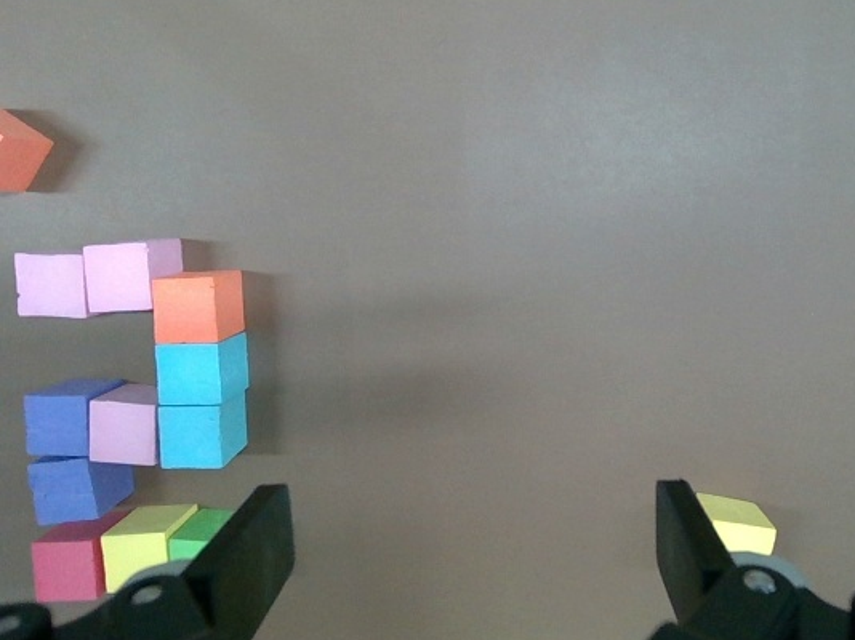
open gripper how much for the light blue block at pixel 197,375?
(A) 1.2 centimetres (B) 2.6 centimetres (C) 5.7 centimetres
C
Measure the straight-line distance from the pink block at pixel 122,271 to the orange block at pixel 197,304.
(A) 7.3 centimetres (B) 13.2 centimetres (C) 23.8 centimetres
A
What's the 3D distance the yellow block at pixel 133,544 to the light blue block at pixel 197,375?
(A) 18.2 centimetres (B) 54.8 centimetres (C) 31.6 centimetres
A
